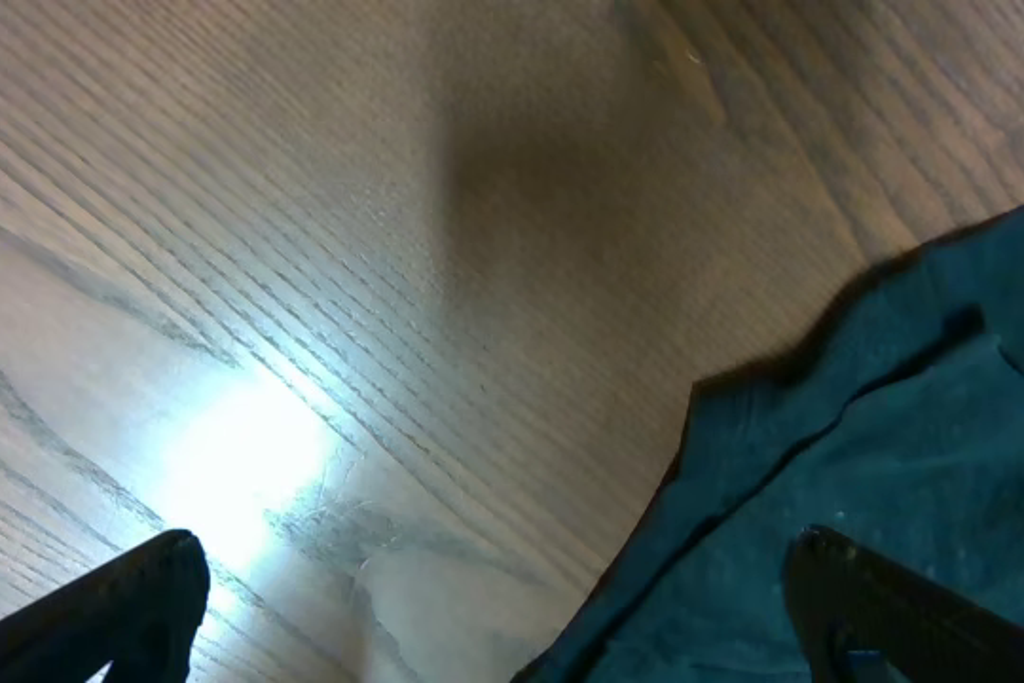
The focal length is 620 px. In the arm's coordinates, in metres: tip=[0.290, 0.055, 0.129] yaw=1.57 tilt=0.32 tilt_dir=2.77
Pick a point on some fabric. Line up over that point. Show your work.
Fabric: pixel (920, 448)
Spot straight below the gripper: (452, 371)
Gap right in the image: about 0.196 m
Gap up in the image: about -0.036 m
Image right, in the arm's axes = (cos(yaw), sin(yaw)) = (cos(1.57), sin(1.57)) = (0.001, 1.000)
Image up, in the arm's axes = (-sin(yaw), cos(yaw)) = (-1.000, 0.001)
Move = gap right * image right + gap up * image up = 0.196 * (0.001, 1.000) + (-0.036) * (-1.000, 0.001) = (0.036, 0.196) m
Goal = tip + move = (0.290, 0.055) + (0.036, 0.196) = (0.326, 0.251) m
Distance to move = sqrt(0.036^2 + 0.196^2) = 0.199 m
Lined up already (within 0.02 m)? 0.199 >= 0.02, so no
